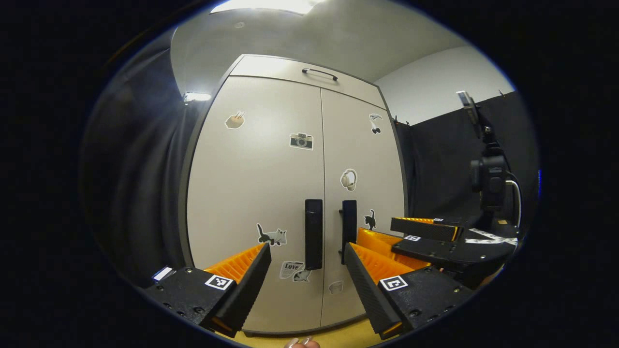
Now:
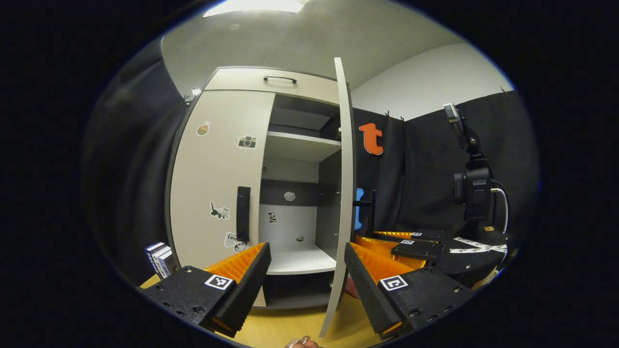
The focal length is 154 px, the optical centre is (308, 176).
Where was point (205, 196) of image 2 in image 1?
[247, 215]
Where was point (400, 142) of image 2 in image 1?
[408, 146]
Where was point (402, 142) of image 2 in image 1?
[410, 147]
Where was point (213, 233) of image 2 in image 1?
hidden
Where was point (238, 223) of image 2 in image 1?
[308, 248]
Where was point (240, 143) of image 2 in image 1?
[292, 141]
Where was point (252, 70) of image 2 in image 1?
[285, 61]
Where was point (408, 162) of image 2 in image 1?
[417, 165]
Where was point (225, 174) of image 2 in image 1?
[277, 183]
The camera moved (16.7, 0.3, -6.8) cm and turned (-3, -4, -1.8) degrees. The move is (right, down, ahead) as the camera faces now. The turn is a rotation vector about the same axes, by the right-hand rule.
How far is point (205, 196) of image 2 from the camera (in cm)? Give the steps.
Same point in image 1: (247, 215)
Lens distortion: too large to triangulate
Depth by eye: about 31.5 cm
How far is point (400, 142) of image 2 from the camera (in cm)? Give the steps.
Same point in image 1: (408, 146)
Lens distortion: too large to triangulate
Depth by eye: about 103.4 cm
